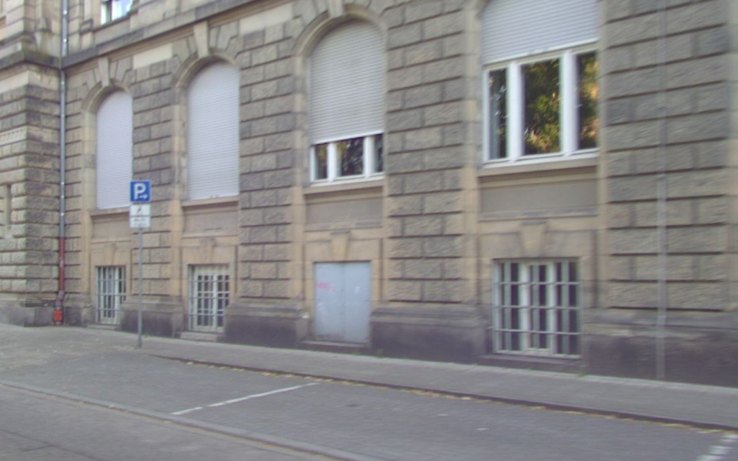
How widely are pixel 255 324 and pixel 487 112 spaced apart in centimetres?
565

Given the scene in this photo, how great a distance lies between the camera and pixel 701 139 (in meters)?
9.47

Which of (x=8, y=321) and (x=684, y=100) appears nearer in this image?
(x=684, y=100)

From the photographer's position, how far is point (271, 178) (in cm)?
1346

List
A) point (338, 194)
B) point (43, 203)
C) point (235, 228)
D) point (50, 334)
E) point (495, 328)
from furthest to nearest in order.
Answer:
point (43, 203), point (50, 334), point (235, 228), point (338, 194), point (495, 328)

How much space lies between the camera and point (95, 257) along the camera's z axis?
16846mm

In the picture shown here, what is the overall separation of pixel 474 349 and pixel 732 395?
335 centimetres

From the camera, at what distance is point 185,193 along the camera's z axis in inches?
600

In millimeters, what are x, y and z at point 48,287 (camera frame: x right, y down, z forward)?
(-8203, 1409, 17011)

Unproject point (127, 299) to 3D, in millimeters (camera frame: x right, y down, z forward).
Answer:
(-5732, 1566, 15988)

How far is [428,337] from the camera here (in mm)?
11272

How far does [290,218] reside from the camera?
13.2 m

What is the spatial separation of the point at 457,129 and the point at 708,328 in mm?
4404

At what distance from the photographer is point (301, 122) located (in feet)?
43.7

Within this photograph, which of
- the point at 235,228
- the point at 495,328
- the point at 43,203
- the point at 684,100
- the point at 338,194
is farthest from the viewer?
the point at 43,203

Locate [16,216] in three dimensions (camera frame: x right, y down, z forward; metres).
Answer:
(-8.98, -0.38, 16.89)

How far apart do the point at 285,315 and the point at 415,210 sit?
126 inches

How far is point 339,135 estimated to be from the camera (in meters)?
13.0

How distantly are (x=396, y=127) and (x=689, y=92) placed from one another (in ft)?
14.2

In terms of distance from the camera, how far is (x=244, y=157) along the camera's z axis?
13.9 metres

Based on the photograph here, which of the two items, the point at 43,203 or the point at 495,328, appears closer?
the point at 495,328

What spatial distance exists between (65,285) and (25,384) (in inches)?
310

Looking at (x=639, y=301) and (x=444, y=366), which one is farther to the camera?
(x=444, y=366)
